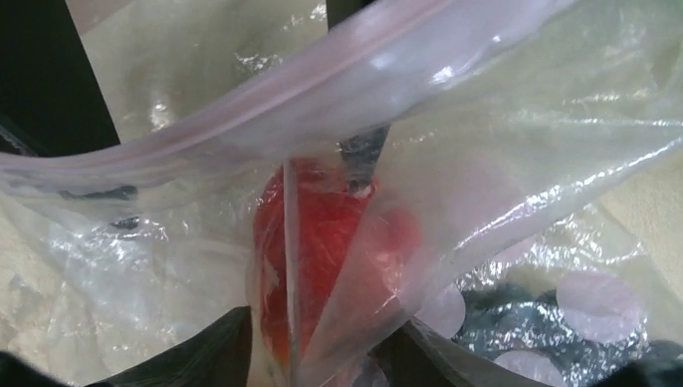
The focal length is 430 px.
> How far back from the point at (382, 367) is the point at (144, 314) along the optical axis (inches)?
1.4 inches
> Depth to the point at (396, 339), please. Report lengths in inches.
4.8 inches
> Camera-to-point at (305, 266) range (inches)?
5.2 inches
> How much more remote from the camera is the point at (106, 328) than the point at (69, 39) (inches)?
3.0 inches
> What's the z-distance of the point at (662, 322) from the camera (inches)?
7.7 inches
